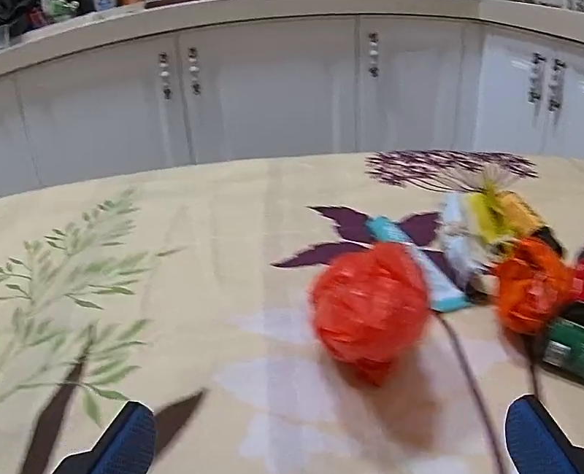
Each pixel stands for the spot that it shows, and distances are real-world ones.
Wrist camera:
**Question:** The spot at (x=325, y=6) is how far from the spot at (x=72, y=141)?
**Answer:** 0.721 m

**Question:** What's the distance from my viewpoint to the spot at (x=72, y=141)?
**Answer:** 1.064 m

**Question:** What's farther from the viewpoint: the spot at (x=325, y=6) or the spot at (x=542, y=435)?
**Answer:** the spot at (x=325, y=6)

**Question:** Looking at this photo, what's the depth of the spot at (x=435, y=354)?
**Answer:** 0.207 m

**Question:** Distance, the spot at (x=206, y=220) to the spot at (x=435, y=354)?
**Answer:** 0.208 m

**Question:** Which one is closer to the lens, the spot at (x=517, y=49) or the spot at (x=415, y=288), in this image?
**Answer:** the spot at (x=415, y=288)

